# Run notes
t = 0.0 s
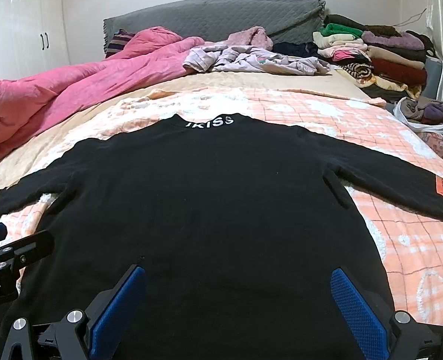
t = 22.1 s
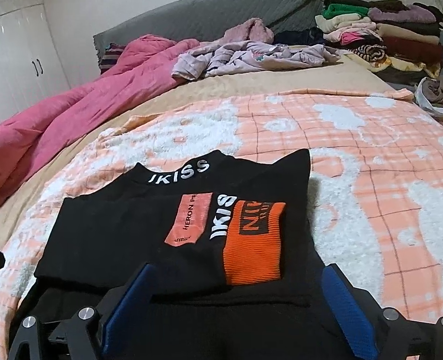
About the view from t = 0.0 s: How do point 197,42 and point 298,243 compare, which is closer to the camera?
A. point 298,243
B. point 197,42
A
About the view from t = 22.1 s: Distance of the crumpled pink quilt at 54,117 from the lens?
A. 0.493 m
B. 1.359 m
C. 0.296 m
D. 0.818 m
D
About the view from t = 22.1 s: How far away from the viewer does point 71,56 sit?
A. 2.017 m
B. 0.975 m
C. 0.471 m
A
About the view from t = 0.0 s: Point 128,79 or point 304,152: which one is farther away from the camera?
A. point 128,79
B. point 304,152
A
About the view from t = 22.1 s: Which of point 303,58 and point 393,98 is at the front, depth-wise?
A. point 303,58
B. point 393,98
B
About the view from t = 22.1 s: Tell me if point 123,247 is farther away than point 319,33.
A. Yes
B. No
B
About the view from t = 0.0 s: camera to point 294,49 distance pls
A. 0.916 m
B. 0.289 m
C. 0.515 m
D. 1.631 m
D
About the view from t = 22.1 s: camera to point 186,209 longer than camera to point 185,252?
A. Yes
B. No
A
